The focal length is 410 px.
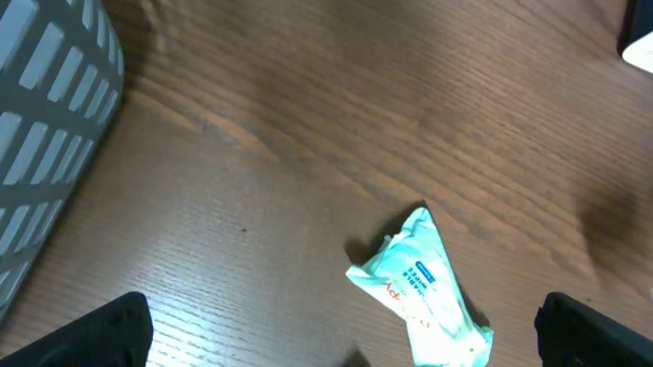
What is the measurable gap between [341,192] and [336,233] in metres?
0.03

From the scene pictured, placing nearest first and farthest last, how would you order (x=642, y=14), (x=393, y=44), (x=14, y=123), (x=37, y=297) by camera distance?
1. (x=14, y=123)
2. (x=37, y=297)
3. (x=393, y=44)
4. (x=642, y=14)

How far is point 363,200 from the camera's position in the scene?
308 mm

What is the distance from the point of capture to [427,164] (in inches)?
12.54

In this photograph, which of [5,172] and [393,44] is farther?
[393,44]

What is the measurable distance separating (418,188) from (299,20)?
0.16 metres

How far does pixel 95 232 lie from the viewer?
27.4 centimetres

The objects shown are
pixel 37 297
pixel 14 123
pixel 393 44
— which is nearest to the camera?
pixel 14 123

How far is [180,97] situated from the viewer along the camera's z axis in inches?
11.31

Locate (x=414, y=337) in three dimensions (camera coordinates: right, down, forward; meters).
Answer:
(0.063, 0.110, 0.287)

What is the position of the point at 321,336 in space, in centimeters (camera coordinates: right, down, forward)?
(-0.3, 11.2, 29.9)

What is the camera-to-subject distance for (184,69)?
0.946 ft

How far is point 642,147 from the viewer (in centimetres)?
35.8

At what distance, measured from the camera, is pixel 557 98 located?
343 mm

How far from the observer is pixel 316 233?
30.1 cm

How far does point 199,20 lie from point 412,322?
0.26 meters

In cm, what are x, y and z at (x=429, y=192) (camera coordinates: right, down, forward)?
(8.2, 0.7, 31.8)

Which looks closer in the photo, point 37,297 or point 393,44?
point 37,297

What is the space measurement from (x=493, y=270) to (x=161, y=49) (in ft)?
1.00

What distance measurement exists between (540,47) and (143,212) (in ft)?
1.14

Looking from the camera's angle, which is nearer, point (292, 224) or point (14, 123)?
point (14, 123)

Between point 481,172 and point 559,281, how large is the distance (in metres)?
0.12

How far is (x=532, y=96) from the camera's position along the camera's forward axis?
339 mm
